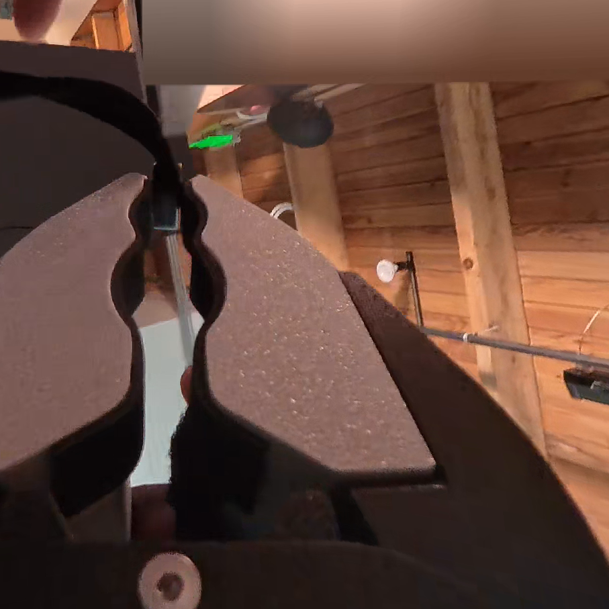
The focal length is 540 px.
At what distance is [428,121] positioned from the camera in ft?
10.353

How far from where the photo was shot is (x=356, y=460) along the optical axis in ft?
0.238

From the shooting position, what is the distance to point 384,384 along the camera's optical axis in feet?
0.271

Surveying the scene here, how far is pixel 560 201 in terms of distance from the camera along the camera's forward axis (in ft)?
9.086

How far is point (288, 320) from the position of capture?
89mm

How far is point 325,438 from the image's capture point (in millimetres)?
74

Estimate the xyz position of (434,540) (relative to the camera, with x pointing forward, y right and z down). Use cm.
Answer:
(6.8, 1.2, 2.4)

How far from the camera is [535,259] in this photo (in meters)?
2.954

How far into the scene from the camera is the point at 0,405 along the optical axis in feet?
0.218

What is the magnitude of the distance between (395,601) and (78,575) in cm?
2.9

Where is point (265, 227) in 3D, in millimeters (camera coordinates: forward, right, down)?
(107, -9, -16)
